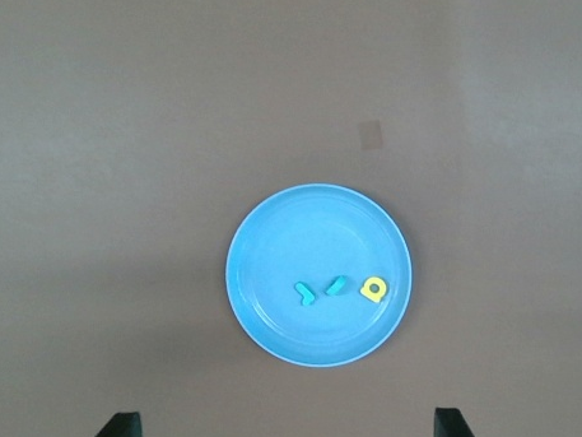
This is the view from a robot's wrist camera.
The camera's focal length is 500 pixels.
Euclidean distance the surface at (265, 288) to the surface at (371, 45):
286 mm
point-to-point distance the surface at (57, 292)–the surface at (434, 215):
438 mm
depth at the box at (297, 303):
not in view
